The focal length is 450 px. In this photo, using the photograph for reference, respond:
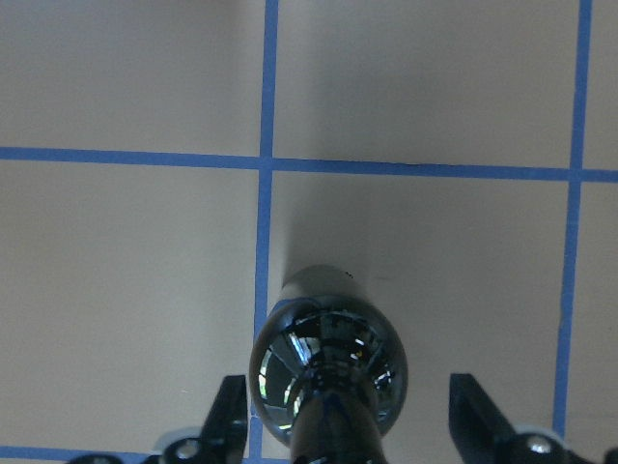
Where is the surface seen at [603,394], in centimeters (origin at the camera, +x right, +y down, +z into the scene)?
(23.2, 13.1, 35.5)

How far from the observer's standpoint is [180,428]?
0.356 m

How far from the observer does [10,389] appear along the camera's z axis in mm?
354

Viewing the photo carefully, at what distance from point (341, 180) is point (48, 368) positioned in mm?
275

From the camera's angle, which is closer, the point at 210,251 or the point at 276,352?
the point at 276,352

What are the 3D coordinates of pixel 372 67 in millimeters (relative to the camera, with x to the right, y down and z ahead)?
(45, -126, 343)

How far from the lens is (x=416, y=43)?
34.2 centimetres

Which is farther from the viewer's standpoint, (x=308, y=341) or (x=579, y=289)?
(x=579, y=289)

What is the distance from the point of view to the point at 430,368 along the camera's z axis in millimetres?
354

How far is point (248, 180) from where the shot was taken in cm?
34.7

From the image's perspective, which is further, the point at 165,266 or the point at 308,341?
the point at 165,266

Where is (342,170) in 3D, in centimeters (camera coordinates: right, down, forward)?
(2.3, -4.7, 34.7)

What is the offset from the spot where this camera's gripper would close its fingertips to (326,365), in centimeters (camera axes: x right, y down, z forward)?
(-0.6, -0.6, 1.5)

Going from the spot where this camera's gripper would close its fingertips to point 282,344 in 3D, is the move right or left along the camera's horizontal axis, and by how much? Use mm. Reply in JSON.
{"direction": "left", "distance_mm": 25}

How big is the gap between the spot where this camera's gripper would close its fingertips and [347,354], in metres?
0.024

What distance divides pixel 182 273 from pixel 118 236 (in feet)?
0.188

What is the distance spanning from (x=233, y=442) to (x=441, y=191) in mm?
268

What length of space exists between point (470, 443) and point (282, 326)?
3.47 inches

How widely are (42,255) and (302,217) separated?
20.7cm

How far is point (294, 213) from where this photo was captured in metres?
0.348

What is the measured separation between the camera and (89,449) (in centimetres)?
35.6

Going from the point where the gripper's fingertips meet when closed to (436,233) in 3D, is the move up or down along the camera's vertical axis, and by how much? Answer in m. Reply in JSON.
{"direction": "up", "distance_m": 0.057}

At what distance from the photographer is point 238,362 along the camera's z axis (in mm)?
354

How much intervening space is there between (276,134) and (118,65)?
13.3cm

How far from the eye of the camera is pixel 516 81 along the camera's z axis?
1.128ft
